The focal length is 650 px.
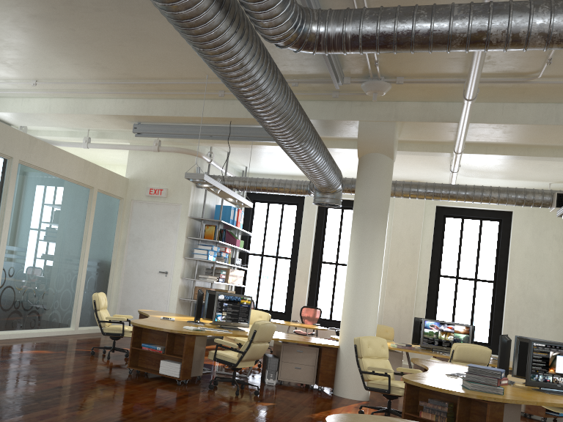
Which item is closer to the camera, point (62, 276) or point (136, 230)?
point (62, 276)

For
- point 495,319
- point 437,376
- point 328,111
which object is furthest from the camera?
point 495,319

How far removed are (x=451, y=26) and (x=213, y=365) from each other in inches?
307

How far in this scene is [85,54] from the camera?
901 cm

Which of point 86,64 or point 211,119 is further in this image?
point 211,119

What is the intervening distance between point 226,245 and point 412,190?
169 inches

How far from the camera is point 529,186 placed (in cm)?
1602

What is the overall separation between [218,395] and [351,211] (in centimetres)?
1603

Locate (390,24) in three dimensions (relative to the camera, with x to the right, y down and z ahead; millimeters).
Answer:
(778, -1388, 5196)

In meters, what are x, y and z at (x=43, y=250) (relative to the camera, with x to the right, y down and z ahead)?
(-4.29, 0.72, 11.32)

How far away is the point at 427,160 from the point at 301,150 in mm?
5796

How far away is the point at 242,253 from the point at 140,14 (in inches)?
427

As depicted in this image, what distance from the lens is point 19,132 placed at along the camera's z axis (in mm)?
10153

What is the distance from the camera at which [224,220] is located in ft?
51.0

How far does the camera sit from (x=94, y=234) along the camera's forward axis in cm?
1322

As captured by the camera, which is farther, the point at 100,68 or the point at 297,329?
the point at 297,329

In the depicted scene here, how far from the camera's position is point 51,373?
7.89 m

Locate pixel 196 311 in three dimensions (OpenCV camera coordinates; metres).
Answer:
(-1.31, 1.58, 10.19)

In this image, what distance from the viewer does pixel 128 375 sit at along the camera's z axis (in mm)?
8755

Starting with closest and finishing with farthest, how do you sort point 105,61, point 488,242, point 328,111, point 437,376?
point 437,376
point 105,61
point 328,111
point 488,242

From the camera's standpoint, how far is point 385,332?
14242 millimetres

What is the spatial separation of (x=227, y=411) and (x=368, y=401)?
3265 mm

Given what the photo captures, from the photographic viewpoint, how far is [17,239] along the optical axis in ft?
34.4
